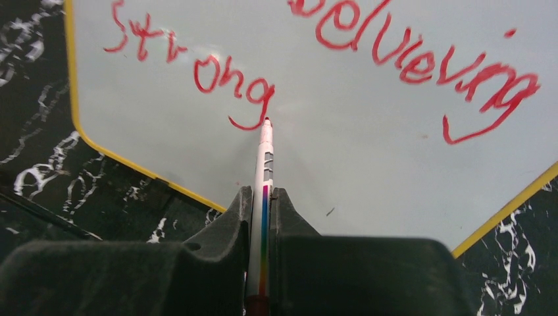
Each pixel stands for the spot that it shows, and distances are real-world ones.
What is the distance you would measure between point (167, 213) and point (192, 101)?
0.415 ft

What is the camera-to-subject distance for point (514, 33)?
14.6 centimetres

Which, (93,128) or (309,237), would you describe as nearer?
(309,237)

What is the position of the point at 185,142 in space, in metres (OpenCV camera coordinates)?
(-0.079, -0.015, 0.239)

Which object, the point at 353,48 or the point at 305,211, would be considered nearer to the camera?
the point at 353,48

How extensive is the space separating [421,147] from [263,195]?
0.12m

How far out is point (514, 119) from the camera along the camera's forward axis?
16.5cm

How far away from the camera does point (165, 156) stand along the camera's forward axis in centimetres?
25.3

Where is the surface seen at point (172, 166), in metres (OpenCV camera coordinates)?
(-0.096, 0.005, 0.257)

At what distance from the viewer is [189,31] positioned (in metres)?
0.19

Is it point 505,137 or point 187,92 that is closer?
point 505,137

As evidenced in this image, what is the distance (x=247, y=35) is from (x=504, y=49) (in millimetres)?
146

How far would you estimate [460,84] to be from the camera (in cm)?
16.3

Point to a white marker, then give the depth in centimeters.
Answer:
(265, 158), 15.6 centimeters

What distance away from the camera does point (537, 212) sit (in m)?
0.34

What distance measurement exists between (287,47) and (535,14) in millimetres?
128

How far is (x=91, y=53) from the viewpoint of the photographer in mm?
220

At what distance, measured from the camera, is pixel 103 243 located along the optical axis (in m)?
0.03
